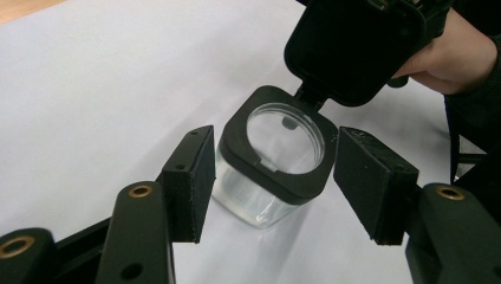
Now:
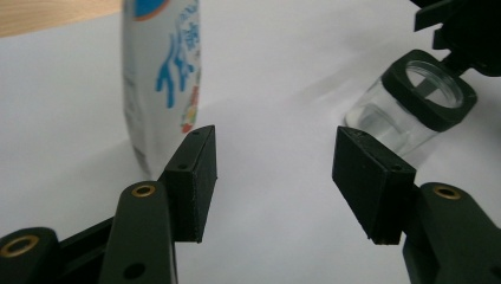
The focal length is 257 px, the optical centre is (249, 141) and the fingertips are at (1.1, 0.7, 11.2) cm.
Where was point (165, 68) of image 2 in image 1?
out of view
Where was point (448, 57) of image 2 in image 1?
[302, 88]
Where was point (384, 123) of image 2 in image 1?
[244, 194]
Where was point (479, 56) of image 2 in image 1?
[333, 83]
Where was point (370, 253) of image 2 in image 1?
out of view
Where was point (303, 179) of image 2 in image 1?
out of view
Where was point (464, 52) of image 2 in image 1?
[318, 80]
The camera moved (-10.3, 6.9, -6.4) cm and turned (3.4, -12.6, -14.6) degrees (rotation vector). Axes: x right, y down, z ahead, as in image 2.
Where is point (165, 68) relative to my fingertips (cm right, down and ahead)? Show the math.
Match in image 1: out of view, so can't triangulate
Depth by eye ≈ 12.8 cm
Right of the camera = (x - centre x) · depth / focal length = (165 - 249) · 12.8 / 257 = -4.2 cm
Down from the camera = (y - centre y) · depth / focal length = (68 - 141) · 12.8 / 257 = -3.6 cm
From the fingertips = (right, down, depth) - fingertips = (-4.2, -3.6, 12.8) - (1.1, 0.7, 11.2) = (-5.3, -4.3, 1.6) cm
If I closed now, would that point be between the fingertips? no
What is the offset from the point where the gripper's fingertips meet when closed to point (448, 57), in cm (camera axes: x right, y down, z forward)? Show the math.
Match in image 1: (302, 88)
Lens distortion: small
Corrected for the turn = (302, 88) rotated by (-3.4, 12.6, 14.6) degrees = (374, 124)
Disparity in x = 374 - 448 = -74 px
Pixels from centre = 374 - 249 = 125 px
Depth = (focal length · move right - pixels from centre · move ahead) / disparity = (257 · (-10.3) - 125 · (-6.4)) / (-74) = (-2647.1 - (-800)) / (-74) = -1847.1 / (-74) = 25.0 cm
Right of the camera ≈ 19.6 cm
Down from the camera ≈ -8.3 cm
From the fingertips = (right, down, depth) - fingertips = (19.6, -8.3, 25.0) - (1.1, 0.7, 11.2) = (18.5, -9.0, 13.8) cm
If I closed now, would that point be between the fingertips? no
